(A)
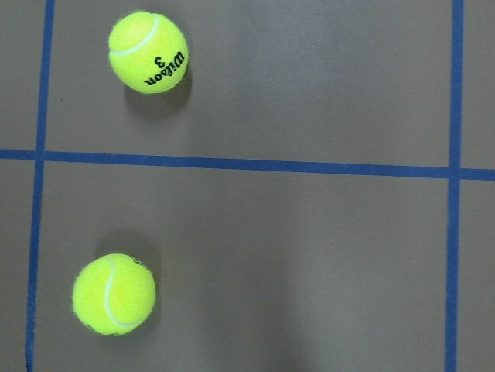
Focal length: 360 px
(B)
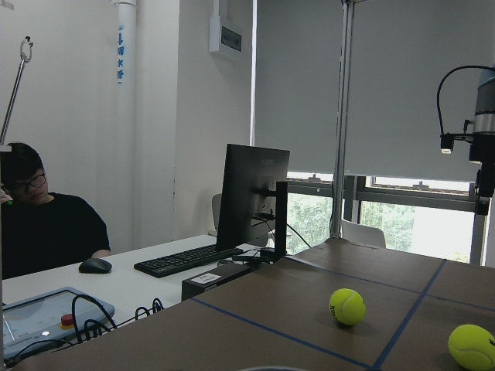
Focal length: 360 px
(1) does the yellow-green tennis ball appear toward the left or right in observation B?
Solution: Right
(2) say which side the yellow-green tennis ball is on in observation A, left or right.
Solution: Left
